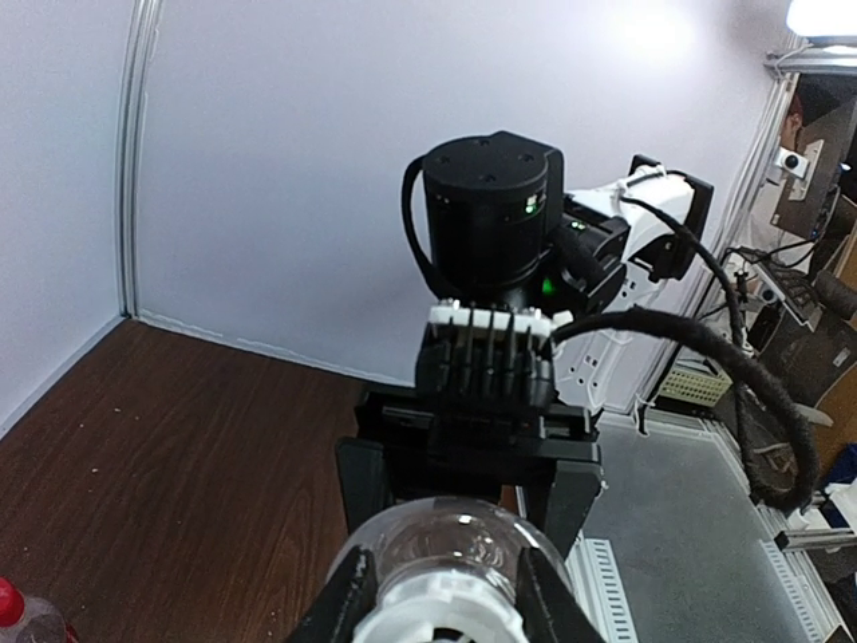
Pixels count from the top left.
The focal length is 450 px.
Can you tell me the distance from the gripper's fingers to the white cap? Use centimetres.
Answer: 2.0
